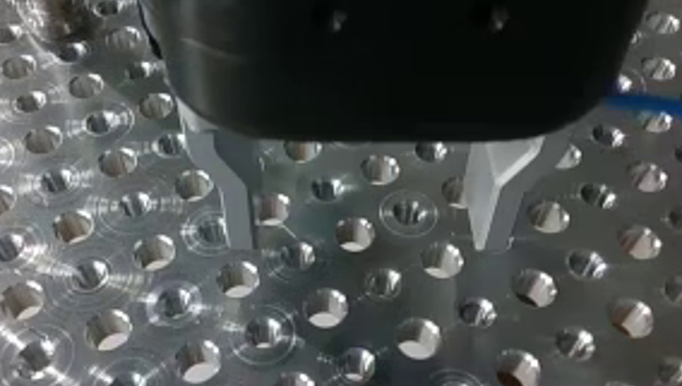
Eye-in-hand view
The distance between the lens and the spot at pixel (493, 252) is 6.4 inches.
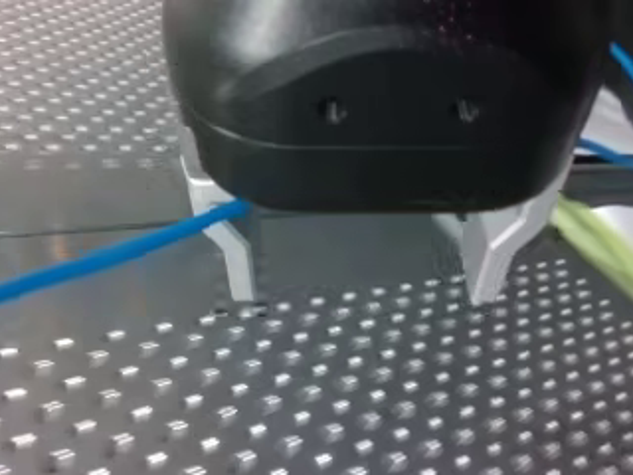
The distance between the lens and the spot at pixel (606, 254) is 17.2 inches.
